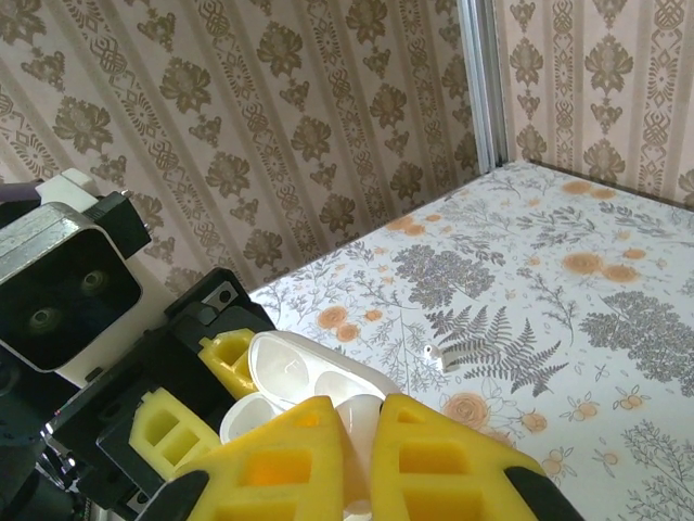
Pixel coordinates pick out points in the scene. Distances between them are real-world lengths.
I'd like to know the distance between pixel column 296, row 210 and pixel column 445, row 346.
The distance separating pixel column 296, row 210 and pixel column 445, row 346 is roughly 37.0 cm.
How far apart, point to point, are pixel column 138, row 135 and pixel column 29, row 282?
Straight-line distance, pixel column 138, row 135 to pixel column 29, row 282: 52.7 cm.
Pixel column 208, row 245 from pixel column 627, row 376, distance?
The distance of pixel column 208, row 245 from pixel column 627, row 376 is about 57.7 cm.
Of pixel column 627, row 376 and pixel column 208, row 245, which one is farther from the camera?
Of pixel column 208, row 245 and pixel column 627, row 376, the more remote from the camera is pixel column 208, row 245.
Camera-to-pixel column 29, row 282 range?
Seen from the camera, pixel column 29, row 282 lies at a depth of 12.1 cm.
